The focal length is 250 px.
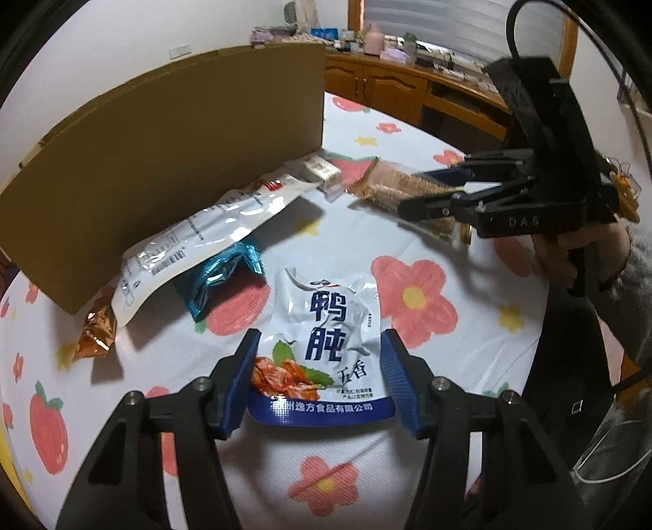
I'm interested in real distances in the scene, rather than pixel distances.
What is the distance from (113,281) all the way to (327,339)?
184mm

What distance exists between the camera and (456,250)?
180 mm

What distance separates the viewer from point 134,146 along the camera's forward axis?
112 millimetres

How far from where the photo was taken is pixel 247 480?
9.0 centimetres

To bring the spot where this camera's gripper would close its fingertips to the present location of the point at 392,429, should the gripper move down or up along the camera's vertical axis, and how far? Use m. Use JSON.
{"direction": "down", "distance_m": 0.048}

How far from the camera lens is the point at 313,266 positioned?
16.8cm

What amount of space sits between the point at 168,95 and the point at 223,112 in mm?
49

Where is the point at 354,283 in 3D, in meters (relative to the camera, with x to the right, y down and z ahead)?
(0.017, 0.007, 0.136)

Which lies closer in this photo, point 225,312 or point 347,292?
point 347,292

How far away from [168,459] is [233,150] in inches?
8.84

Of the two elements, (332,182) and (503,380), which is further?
(332,182)

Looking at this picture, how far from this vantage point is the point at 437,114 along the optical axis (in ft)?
3.62

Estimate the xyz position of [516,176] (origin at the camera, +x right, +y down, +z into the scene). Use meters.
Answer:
(0.159, -0.078, 0.149)

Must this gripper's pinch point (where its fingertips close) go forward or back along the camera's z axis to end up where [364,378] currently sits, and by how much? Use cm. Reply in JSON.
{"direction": "back", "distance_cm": 2.3}

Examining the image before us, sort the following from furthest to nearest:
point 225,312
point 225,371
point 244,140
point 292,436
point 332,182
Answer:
point 332,182 > point 244,140 > point 225,312 > point 292,436 > point 225,371

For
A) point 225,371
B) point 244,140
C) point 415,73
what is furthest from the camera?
point 415,73

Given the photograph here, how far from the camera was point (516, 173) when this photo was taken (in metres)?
0.15

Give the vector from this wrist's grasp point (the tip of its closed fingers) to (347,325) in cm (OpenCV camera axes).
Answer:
(1.2, -0.9, -1.5)

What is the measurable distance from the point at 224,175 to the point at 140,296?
12.1 cm

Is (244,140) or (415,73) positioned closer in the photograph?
(244,140)

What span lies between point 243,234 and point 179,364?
0.09m

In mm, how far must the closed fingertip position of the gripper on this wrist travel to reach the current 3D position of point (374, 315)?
30

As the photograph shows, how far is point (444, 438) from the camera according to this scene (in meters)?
0.05

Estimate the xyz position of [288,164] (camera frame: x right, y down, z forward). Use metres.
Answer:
(-0.034, -0.105, 0.231)

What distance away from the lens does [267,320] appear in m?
0.14

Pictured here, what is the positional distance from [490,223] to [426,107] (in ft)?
4.26

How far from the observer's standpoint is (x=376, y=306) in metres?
0.13
